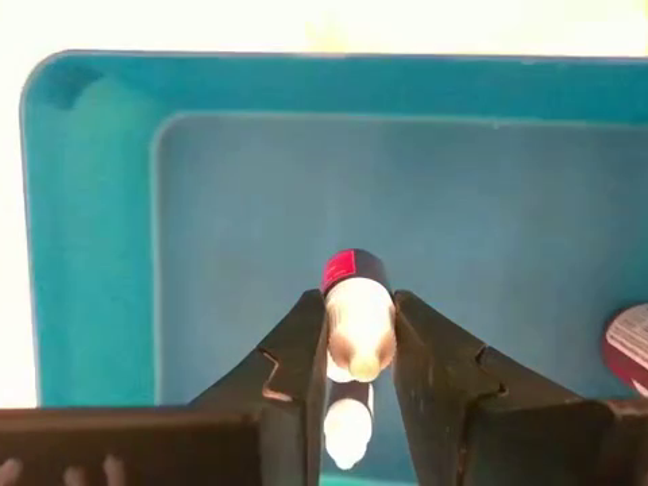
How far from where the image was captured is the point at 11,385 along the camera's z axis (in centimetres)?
22.2

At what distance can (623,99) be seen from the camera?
0.143m

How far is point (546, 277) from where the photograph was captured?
0.597 ft

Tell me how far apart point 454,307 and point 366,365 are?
0.359 ft

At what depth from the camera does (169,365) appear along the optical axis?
0.207m

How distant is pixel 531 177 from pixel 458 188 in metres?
0.029

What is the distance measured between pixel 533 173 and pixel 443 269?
5.3 centimetres

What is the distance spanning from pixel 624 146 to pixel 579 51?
1.61 inches

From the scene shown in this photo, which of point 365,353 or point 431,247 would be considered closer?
point 365,353

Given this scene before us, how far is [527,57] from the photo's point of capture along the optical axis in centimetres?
11.1

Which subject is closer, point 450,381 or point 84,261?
point 450,381

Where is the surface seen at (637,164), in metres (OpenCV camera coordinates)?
(0.124, -0.031, 0.171)

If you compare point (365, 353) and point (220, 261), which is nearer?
point (365, 353)

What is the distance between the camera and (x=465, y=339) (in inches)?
3.12

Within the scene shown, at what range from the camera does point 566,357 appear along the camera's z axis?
186 millimetres

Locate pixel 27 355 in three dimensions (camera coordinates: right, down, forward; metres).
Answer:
(-0.148, 0.056, 0.218)

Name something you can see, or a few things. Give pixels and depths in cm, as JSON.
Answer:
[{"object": "small food coloring bottle", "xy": [355, 324], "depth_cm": 9.3}]

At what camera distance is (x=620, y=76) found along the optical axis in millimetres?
118
